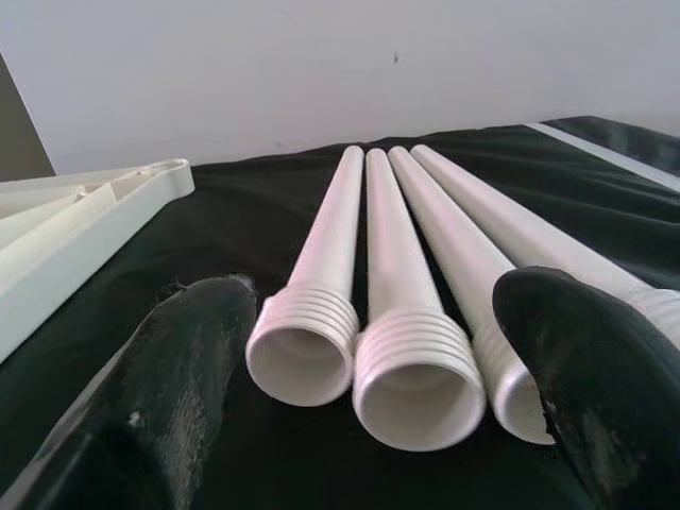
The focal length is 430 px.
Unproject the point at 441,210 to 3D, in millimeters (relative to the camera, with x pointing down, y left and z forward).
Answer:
(-25, -64, 269)

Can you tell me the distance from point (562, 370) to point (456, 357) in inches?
2.46

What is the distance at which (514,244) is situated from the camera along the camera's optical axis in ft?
0.760

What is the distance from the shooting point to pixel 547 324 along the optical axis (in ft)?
0.266

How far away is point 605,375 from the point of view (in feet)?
0.213

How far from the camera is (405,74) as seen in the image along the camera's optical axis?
0.646m

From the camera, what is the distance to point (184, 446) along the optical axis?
0.064 m

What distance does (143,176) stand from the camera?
1.578ft

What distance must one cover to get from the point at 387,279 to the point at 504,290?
0.307ft

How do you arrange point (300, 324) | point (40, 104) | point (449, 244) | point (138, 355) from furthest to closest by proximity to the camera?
point (40, 104), point (449, 244), point (300, 324), point (138, 355)

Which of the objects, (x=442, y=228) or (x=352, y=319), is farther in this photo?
(x=442, y=228)

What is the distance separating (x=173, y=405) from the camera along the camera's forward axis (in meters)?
0.062

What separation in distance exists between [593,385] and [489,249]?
154 millimetres

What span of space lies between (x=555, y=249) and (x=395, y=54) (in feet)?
1.687

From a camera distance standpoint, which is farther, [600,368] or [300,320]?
[300,320]

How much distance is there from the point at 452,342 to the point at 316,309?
54 mm

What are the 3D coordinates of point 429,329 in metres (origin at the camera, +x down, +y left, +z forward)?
(0.027, -0.030, 0.143)

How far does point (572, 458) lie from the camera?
0.072 metres

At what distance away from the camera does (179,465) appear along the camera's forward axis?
0.063 meters

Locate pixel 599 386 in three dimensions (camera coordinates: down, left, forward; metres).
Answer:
(0.021, -0.040, 0.065)

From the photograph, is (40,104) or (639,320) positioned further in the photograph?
(40,104)

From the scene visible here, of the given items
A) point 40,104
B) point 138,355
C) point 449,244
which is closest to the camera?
point 138,355

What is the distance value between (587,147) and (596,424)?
594 millimetres
